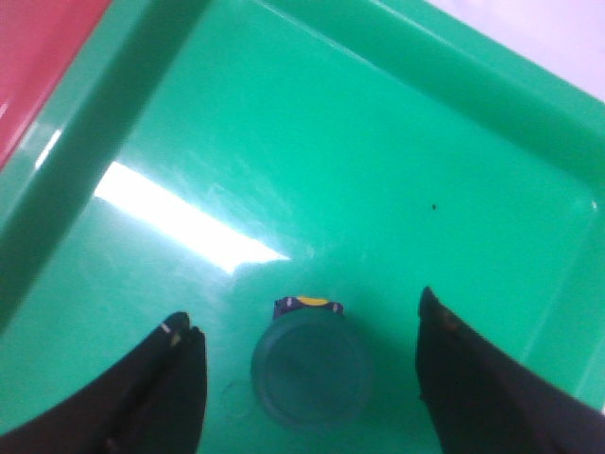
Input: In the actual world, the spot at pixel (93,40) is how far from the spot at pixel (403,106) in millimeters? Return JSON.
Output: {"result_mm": 146}
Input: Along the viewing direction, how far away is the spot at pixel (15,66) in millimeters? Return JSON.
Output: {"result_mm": 225}
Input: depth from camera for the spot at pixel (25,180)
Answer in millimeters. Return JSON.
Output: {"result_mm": 193}
